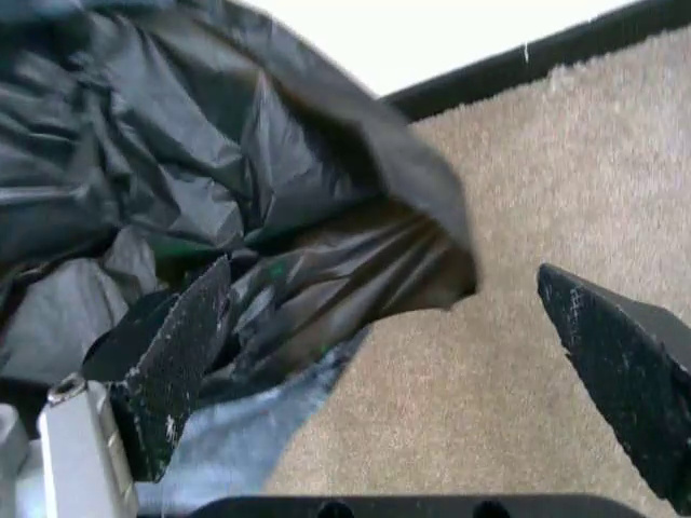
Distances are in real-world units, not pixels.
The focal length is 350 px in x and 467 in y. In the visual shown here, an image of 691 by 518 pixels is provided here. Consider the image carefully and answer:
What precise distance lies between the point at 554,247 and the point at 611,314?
39.7 centimetres

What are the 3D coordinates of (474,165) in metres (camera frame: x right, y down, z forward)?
(0.187, -0.100, 0.494)

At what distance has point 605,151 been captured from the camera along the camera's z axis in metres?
0.442

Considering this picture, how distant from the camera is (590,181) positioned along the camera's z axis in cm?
43.7

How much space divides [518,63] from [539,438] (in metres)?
0.366

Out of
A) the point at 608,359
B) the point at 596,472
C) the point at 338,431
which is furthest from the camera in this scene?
the point at 338,431

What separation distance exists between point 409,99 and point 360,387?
32.0cm

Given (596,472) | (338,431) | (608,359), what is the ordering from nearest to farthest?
(608,359), (596,472), (338,431)

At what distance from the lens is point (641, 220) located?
407 mm

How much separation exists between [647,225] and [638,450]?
43.9 cm

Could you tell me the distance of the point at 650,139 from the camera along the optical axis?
428 millimetres

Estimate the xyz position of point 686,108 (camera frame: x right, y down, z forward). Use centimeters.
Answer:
(42.1, -13.8, 42.4)

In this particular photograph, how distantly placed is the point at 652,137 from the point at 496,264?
0.222m

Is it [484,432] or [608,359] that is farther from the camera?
[484,432]

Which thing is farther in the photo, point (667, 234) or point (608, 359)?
point (667, 234)

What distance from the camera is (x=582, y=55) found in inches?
18.61

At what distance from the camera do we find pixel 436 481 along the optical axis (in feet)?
1.296

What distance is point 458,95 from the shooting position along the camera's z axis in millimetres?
514

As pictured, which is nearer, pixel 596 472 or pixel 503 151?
pixel 596 472

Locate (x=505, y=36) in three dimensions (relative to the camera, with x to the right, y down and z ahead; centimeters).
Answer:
(21.5, -22.0, 45.6)

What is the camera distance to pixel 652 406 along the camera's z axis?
0.242ft

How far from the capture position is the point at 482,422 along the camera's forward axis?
1.308 feet

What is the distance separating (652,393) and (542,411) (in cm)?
36.3
